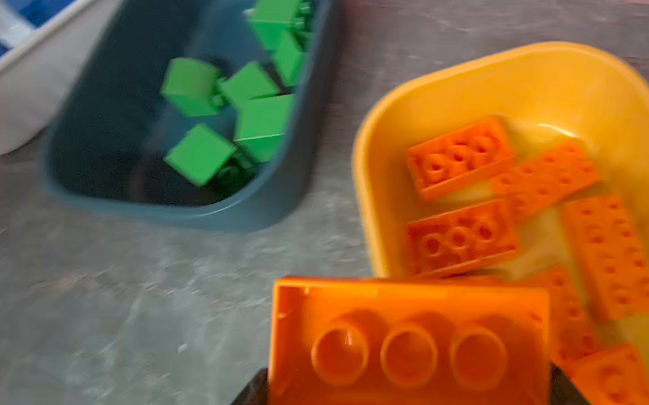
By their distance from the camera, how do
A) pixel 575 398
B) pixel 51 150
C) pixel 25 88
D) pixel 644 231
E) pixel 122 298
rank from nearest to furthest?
pixel 575 398, pixel 644 231, pixel 51 150, pixel 122 298, pixel 25 88

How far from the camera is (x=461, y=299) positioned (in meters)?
0.077

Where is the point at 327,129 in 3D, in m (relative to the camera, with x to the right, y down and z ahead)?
(0.005, -0.054, 0.299)

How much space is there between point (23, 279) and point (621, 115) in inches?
16.45

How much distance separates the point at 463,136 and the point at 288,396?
0.654 ft

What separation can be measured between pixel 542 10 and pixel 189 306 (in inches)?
13.48

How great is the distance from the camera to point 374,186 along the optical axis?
0.210 meters

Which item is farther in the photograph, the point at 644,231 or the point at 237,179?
the point at 237,179

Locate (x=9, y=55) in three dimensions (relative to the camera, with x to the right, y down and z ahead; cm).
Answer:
(-22.4, -10.3, 32.4)

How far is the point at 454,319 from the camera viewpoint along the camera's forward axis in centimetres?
7.7

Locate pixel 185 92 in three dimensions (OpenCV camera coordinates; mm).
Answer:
(-102, -80, 313)

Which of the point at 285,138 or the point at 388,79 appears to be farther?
the point at 388,79

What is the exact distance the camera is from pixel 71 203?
0.253 metres

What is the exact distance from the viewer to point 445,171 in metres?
0.235

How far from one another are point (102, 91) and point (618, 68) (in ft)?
1.110

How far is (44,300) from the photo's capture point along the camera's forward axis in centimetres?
31.7

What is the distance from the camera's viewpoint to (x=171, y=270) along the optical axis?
0.969 ft

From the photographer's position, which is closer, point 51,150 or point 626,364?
point 626,364

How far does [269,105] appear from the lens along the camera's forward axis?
10.98 inches

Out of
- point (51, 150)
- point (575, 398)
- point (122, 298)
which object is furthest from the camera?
point (122, 298)

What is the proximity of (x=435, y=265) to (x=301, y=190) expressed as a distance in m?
0.106

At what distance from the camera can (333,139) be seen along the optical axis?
294 mm

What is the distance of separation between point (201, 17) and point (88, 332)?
0.256m
